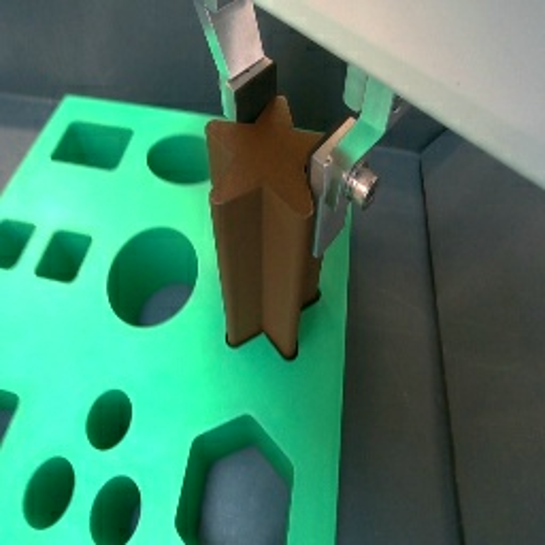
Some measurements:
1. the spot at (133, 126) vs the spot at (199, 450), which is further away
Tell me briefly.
It would be the spot at (133, 126).
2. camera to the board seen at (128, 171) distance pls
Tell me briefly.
That's 24.1 cm.
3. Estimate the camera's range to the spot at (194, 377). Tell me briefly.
It's roughly 16.3 cm from the lens.
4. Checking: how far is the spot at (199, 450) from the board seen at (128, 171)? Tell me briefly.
Roughly 16.1 cm in a straight line.
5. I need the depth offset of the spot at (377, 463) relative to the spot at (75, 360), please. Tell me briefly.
2.8 cm behind.
